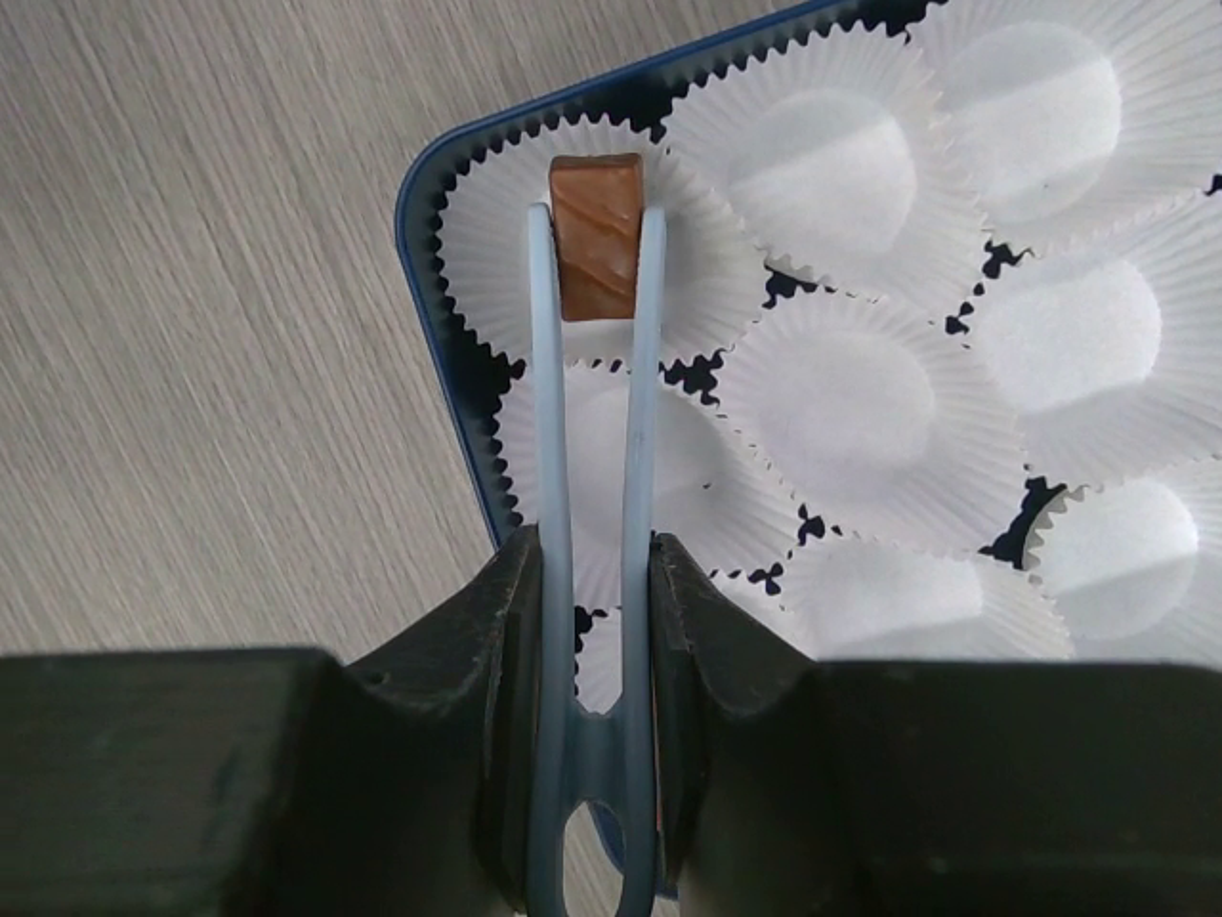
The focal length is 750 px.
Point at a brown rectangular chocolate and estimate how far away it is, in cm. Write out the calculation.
Location: (596, 190)
Endpoints: (596, 157), (596, 318)
Apparent size = 318 − 157 = 161 px
Real size ≈ 3.2 cm
Distance = focal length × real size / apparent size = 750 × 3.2 / 161 = 14.9 cm
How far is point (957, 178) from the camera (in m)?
0.171
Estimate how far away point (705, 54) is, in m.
0.147
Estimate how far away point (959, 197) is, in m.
0.171
